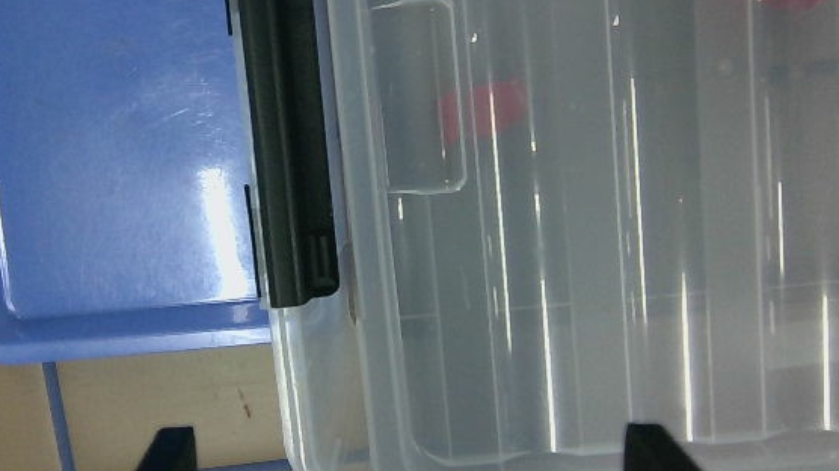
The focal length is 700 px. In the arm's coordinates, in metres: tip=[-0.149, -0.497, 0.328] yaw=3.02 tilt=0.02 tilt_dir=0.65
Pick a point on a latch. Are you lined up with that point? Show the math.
Latch: pixel (284, 103)
Where the gripper would land: (386, 206)
Gap right in the image ≈ -0.047 m
Gap up in the image ≈ 0.074 m
Image right, in the arm's axes = (cos(yaw), sin(yaw)) = (cos(3.02), sin(3.02)) = (-0.993, 0.121)
Image up, in the arm's axes = (-sin(yaw), cos(yaw)) = (-0.121, -0.993)
Move = gap right * image right + gap up * image up = -0.047 * (-0.993, 0.121) + 0.074 * (-0.121, -0.993) = (0.038, -0.079) m
Target = tip + move = (-0.149, -0.497) + (0.038, -0.079) = (-0.111, -0.576) m
Length of the move = sqrt(0.038^2 + (-0.079)^2) = 0.088 m
Lined up (within 0.02 m)? 0.088 >= 0.02, so no
